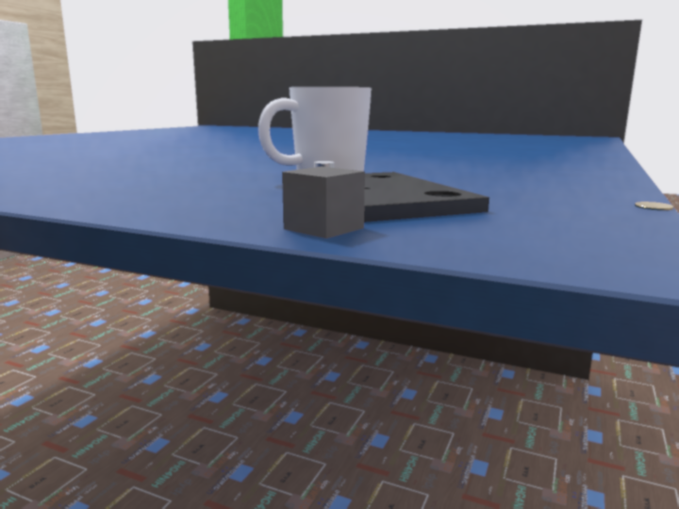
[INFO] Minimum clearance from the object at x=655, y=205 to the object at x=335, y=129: 24.3 centimetres
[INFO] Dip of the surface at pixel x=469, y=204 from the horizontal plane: 89 deg
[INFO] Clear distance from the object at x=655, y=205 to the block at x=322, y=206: 22.5 centimetres
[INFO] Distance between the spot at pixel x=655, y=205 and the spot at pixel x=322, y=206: 26.8 centimetres
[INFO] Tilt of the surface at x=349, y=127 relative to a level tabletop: 86 deg
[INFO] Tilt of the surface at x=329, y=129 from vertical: 4 deg
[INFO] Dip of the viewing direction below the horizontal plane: 16 deg
